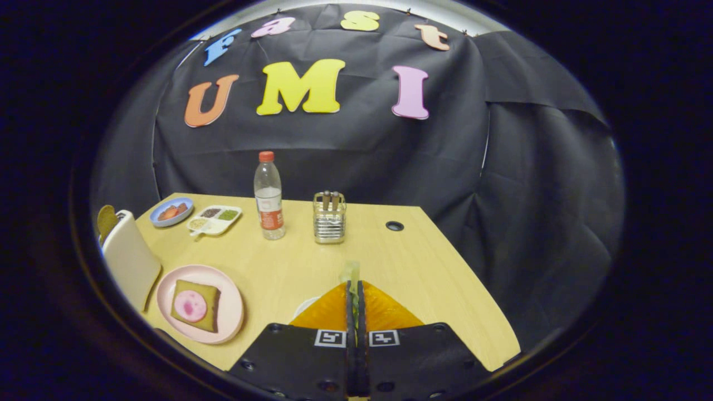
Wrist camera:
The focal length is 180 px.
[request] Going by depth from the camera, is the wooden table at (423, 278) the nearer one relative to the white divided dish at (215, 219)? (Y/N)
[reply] Y
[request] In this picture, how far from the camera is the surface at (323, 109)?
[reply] 62.0 cm
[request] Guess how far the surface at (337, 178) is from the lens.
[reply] 74.7 cm
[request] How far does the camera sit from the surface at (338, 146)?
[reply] 68.8 cm
